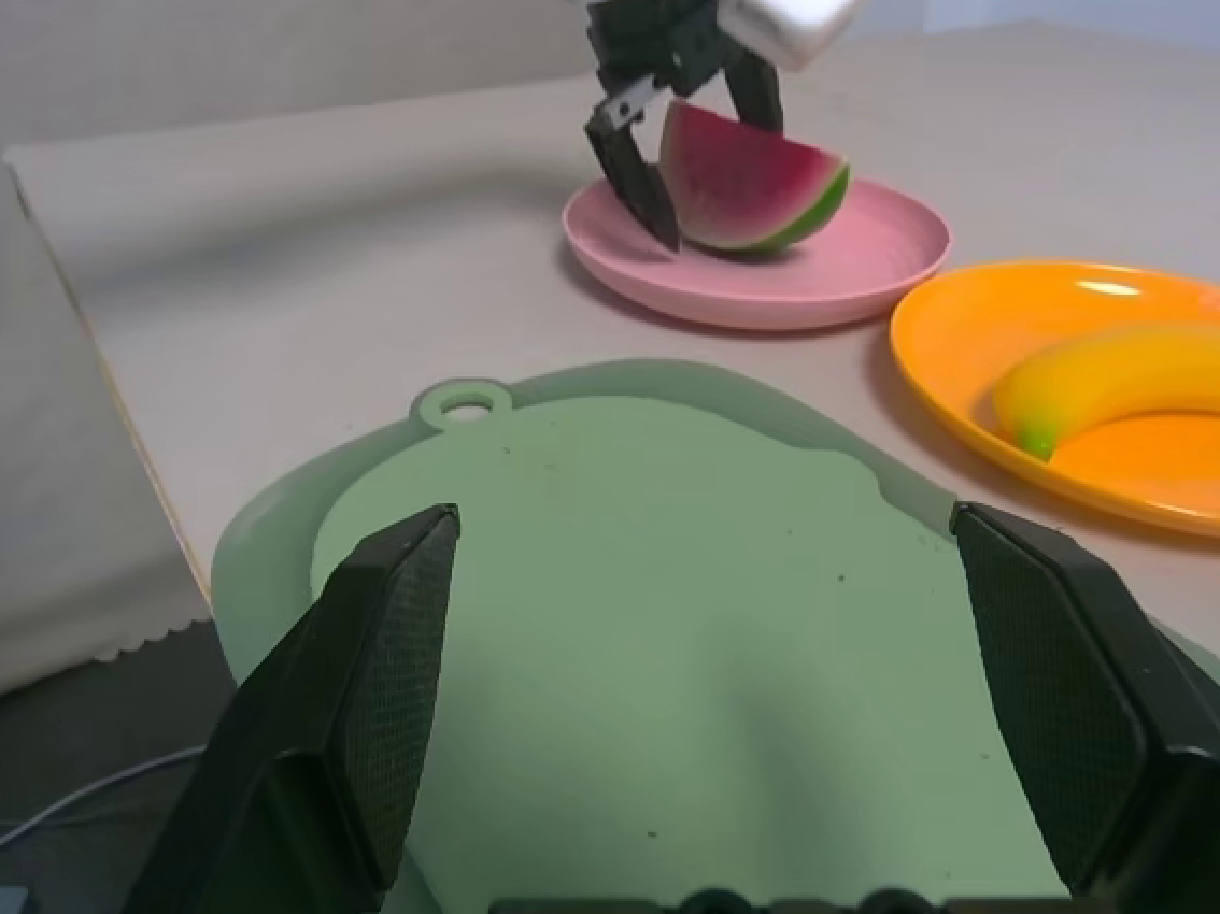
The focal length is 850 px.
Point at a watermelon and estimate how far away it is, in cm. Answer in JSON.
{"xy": [756, 192], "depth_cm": 40.4}
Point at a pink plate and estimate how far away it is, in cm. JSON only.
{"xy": [885, 246], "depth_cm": 42.6}
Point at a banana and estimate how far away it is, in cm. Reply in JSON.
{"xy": [1089, 381], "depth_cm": 29.1}
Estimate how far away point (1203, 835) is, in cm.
7.6
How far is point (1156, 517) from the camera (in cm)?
25.8
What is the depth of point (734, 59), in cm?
39.2
